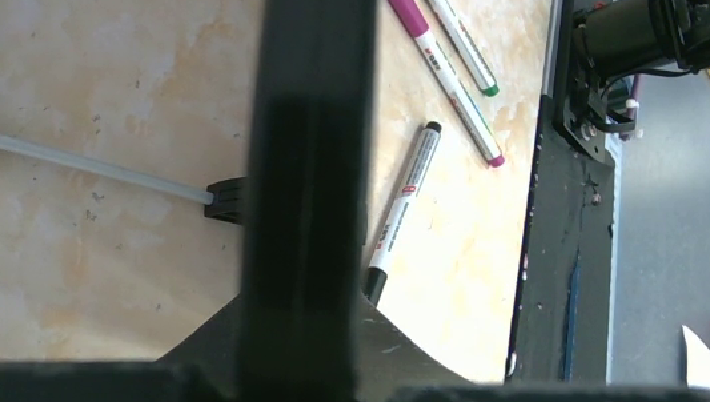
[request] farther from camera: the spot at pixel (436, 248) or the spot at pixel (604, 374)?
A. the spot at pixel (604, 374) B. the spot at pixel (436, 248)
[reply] A.
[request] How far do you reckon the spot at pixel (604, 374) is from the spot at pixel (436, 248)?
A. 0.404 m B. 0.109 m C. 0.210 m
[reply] C.
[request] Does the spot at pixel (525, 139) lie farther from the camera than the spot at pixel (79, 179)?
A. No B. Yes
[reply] B.
